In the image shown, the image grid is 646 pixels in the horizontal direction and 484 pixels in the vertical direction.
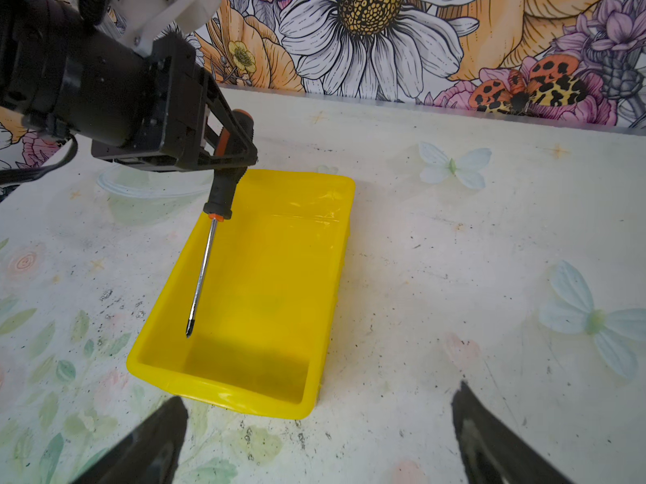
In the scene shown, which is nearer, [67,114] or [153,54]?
[67,114]

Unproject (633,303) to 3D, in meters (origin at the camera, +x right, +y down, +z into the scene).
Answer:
(0.325, 0.060, 0.283)

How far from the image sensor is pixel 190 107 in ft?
0.562

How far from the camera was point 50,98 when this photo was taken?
0.134 meters

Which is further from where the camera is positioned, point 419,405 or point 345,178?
point 345,178

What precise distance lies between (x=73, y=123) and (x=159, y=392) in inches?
10.73

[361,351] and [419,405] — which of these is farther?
[361,351]

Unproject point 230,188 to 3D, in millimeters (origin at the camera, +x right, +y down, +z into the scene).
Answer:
(-83, -44, 246)

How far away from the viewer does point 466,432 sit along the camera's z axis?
0.080m

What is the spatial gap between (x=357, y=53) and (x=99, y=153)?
18.03 inches

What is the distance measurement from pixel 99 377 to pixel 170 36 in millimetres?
356

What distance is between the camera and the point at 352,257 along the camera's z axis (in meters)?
0.354

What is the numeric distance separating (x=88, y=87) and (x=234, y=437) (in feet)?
0.955

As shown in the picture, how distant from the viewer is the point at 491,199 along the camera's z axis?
14.64 inches

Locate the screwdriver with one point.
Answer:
(203,272)

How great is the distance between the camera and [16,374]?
331mm

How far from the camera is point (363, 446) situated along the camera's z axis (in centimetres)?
24.9

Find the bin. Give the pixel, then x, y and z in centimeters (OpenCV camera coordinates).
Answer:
(233, 393), at (-7.3, 11.7, 21.7)

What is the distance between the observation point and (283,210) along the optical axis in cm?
38.5
